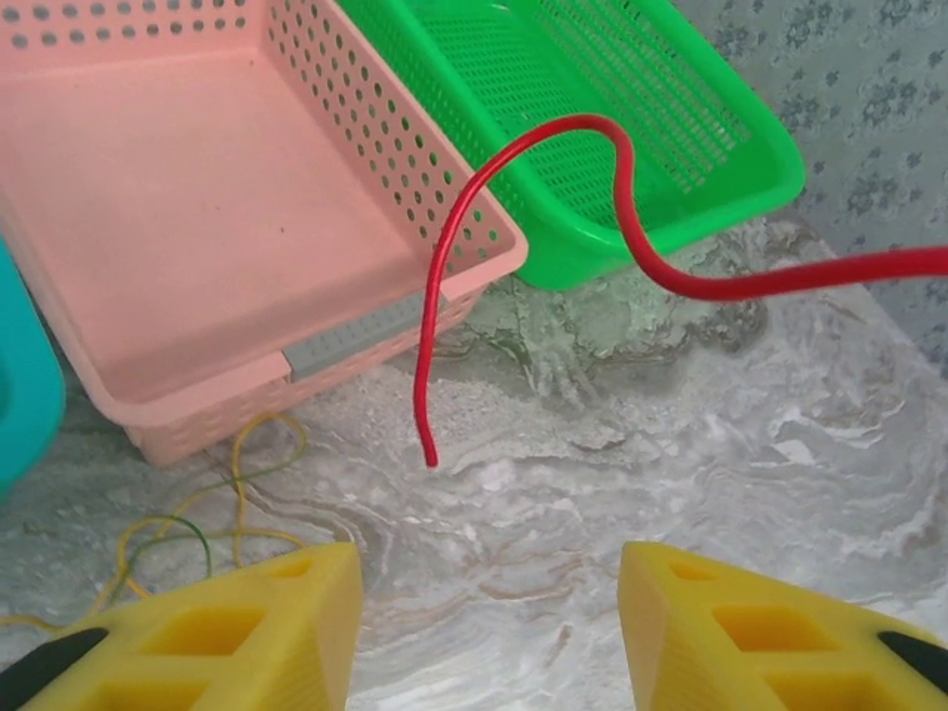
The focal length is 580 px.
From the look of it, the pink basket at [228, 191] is 0.356 m from the camera.
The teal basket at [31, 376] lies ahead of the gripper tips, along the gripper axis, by 0.085 m.
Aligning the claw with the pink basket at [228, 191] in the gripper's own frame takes 0.160 m left and 0.010 m up.
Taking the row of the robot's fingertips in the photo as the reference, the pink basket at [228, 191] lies above it.
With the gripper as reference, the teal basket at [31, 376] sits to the left.
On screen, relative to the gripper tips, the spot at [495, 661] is lower.
